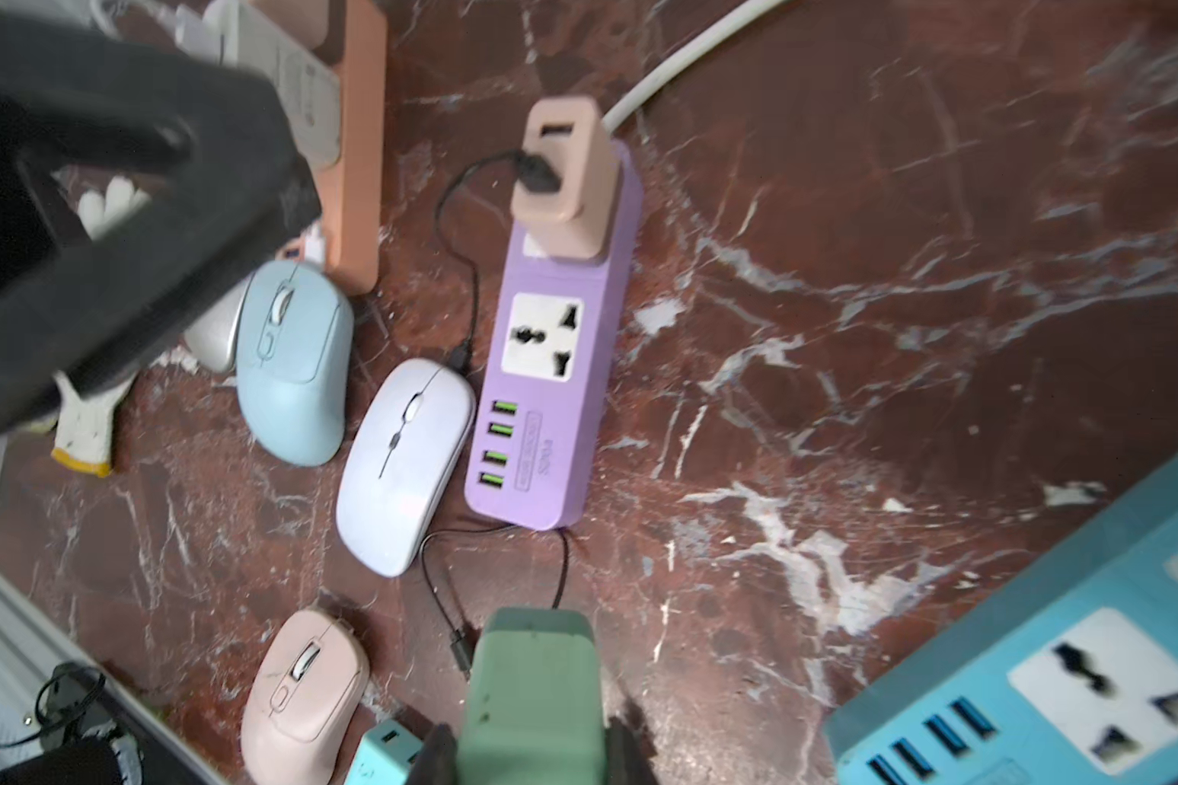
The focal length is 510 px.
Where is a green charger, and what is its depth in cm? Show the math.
Position in the image: (530, 745)
Edge pixels: (457, 756), (605, 759)
Apparent size = sqrt((605 - 457)^2 + (759 - 756)^2) = 148 px
Physical size: about 2.3 cm
Distance from the camera = focal length * physical size / apparent size = 510 * 2.3 / 148 = 7.9 cm
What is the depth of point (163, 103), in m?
0.081
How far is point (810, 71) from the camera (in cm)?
21.5
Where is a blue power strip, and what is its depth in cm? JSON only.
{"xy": [1103, 675], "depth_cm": 15.1}
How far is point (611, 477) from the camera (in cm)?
24.4
